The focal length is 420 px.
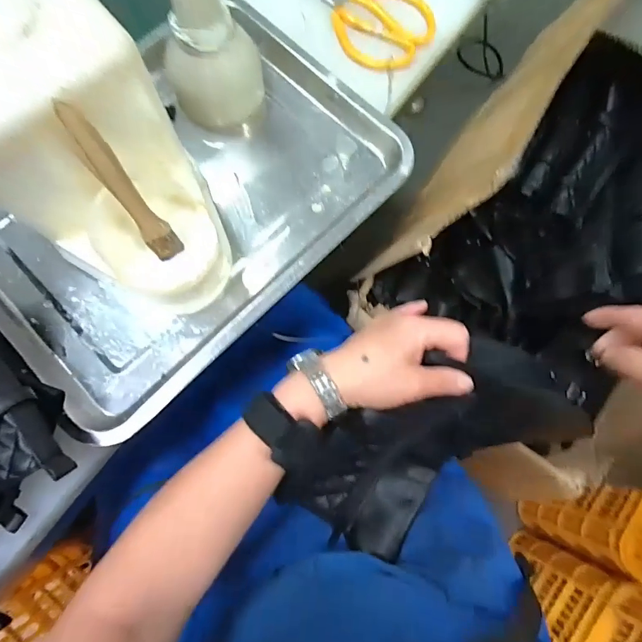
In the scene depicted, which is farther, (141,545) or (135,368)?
(135,368)

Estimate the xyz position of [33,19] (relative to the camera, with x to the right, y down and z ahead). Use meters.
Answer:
(-0.163, -0.170, 0.236)

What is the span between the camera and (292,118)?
0.427 m

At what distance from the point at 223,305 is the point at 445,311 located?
0.383 m

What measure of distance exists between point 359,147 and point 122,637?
41.8 cm

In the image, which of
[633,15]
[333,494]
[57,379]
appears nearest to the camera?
[57,379]

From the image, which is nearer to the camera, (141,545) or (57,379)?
(141,545)

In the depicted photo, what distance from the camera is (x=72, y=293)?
1.217 ft

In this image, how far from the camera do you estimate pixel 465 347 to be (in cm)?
30.6

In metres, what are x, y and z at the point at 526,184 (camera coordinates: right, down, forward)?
(0.266, -0.177, 0.541)

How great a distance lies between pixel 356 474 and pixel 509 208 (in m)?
0.443

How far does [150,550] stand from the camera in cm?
25.5

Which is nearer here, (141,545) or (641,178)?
(141,545)

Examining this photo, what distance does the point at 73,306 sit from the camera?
1.213 feet

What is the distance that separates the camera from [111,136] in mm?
258

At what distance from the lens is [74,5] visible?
0.789 feet

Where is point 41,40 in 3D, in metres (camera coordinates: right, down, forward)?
(-0.157, -0.157, 0.234)

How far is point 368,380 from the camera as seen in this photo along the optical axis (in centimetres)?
28.6

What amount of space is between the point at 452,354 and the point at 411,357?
0.123ft

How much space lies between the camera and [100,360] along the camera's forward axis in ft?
1.187

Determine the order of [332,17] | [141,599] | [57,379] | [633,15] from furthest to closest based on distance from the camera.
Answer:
[633,15], [332,17], [57,379], [141,599]

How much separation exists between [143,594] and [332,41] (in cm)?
51.3

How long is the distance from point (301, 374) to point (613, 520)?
2.555 ft
